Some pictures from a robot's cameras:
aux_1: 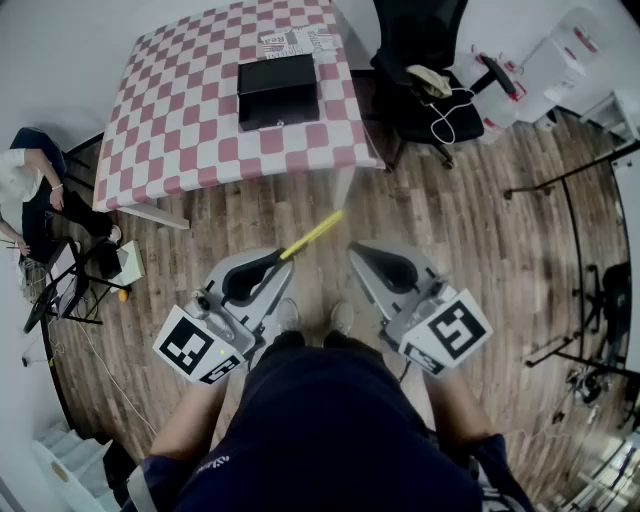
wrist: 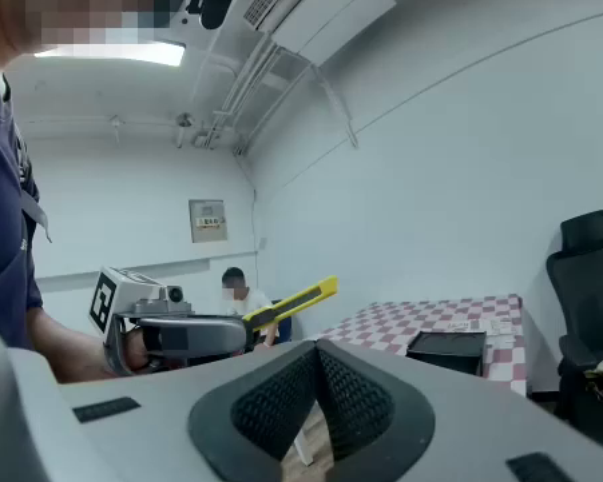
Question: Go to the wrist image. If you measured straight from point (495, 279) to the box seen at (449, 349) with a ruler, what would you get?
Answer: Somewhere around 729 mm.

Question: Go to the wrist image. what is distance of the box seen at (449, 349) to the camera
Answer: It's about 484 mm away.

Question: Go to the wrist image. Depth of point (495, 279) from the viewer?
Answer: Looks like 835 mm.

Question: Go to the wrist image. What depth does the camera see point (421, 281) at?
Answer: I'd say 1196 mm.

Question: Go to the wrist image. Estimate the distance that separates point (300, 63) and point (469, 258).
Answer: Around 2489 mm, point to point.

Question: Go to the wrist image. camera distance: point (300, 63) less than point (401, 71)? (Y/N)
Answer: N

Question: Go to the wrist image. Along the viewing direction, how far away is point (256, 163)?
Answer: Roughly 2789 mm from the viewpoint.

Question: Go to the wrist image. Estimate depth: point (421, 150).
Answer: Close to 1113 mm.

